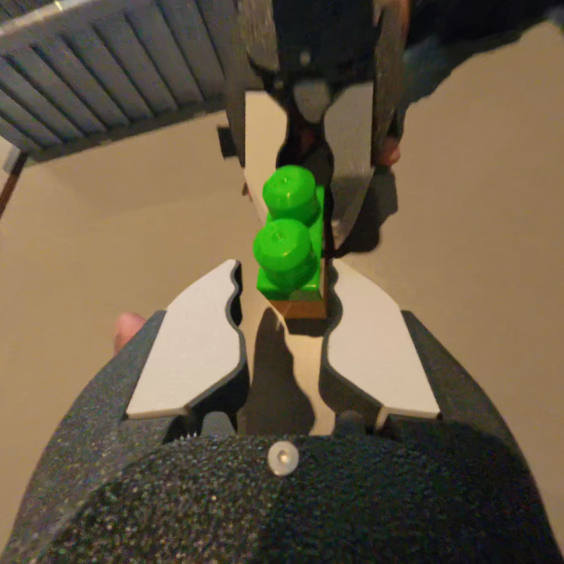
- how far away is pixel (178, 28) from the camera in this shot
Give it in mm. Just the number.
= 238
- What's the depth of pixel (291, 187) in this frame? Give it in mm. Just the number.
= 121
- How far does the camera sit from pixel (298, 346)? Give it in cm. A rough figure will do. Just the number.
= 17
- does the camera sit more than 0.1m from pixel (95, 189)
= yes
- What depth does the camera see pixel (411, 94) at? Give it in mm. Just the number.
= 231
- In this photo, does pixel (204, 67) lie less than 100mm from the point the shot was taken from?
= no
